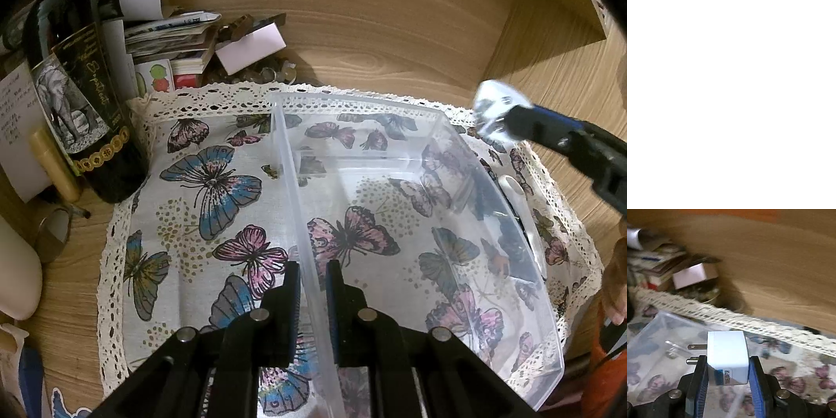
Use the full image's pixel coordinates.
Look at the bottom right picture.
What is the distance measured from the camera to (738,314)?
32.3 cm

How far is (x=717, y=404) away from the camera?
0.22 metres

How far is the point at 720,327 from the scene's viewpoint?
335mm

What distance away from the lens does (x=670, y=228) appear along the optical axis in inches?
14.15

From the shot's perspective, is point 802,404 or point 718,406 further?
point 718,406

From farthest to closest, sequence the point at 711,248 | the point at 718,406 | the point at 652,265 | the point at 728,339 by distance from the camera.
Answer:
the point at 711,248 → the point at 652,265 → the point at 718,406 → the point at 728,339

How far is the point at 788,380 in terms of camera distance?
0.839 ft

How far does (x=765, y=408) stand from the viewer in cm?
7.0

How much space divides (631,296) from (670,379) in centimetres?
21.9

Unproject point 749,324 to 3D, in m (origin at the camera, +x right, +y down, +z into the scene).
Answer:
(0.035, 0.021, 0.329)

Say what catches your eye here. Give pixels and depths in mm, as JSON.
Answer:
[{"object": "white travel adapter plug", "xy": [726, 355], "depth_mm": 115}, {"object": "box", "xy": [653, 346], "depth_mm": 287}]

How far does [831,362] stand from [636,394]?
0.34 m

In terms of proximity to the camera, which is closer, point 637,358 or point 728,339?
point 728,339

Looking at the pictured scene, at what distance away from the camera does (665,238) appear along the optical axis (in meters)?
0.37

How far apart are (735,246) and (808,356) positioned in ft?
0.86

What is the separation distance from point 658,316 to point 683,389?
186 millimetres

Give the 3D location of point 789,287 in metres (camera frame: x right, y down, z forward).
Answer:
(0.125, -0.057, 0.355)

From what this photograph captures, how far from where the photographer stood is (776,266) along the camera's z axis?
13.35 inches
